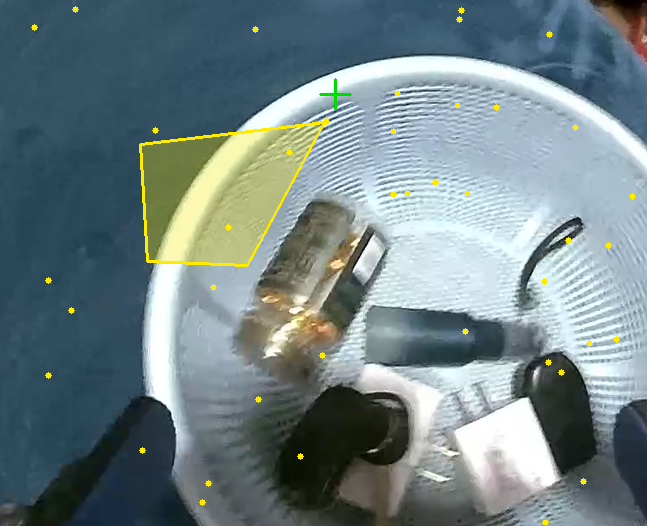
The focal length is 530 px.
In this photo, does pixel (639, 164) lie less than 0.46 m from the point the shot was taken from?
yes

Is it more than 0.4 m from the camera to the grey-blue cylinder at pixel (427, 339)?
no

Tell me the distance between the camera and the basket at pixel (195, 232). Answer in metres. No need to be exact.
0.20

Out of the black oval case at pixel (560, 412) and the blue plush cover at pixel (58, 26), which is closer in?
black oval case

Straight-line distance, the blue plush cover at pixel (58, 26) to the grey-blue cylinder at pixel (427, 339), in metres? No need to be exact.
0.34

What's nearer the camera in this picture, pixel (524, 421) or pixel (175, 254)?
pixel (175, 254)

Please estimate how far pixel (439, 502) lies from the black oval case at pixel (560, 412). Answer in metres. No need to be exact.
0.08

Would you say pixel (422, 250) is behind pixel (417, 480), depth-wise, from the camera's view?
yes

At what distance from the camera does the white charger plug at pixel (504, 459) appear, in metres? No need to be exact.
0.22

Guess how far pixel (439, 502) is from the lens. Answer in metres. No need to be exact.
0.23

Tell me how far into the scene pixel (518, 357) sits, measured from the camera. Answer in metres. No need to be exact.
0.26

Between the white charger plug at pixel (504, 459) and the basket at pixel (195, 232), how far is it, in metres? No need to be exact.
0.17

